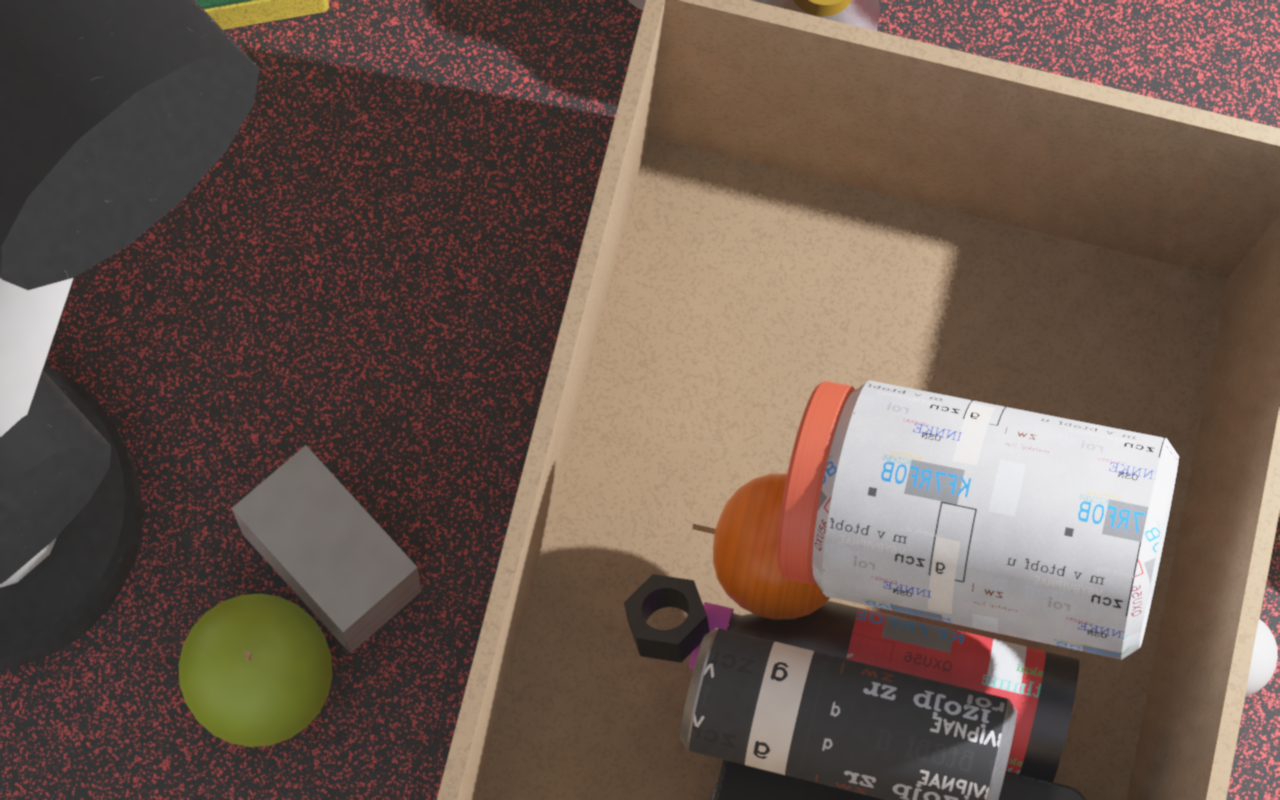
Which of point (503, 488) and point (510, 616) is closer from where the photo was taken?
point (510, 616)

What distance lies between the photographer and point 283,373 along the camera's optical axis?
1298 millimetres

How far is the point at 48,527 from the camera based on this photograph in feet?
3.73

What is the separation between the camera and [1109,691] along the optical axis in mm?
1272

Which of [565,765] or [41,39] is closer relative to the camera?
[41,39]

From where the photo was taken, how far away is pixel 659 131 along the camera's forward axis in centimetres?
132.3

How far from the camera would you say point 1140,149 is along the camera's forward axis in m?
1.21

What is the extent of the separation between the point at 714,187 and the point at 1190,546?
28.0 centimetres

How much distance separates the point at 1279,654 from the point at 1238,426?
0.13m

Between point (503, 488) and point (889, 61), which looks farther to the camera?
point (503, 488)

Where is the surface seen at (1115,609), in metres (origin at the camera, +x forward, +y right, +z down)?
(1.073, 0.183, 0.081)

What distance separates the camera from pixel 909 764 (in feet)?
3.74

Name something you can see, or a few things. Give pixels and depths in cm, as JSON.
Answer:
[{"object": "nut", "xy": [661, 598], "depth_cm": 121.3}, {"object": "can", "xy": [844, 722], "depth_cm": 114.3}]

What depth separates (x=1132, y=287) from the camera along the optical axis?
1324 mm

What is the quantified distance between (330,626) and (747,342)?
23.7 cm

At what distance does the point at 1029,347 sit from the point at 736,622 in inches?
8.27

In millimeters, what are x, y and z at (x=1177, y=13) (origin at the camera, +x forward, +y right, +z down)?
(1365, 263, -189)

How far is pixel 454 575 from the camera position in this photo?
127.6cm
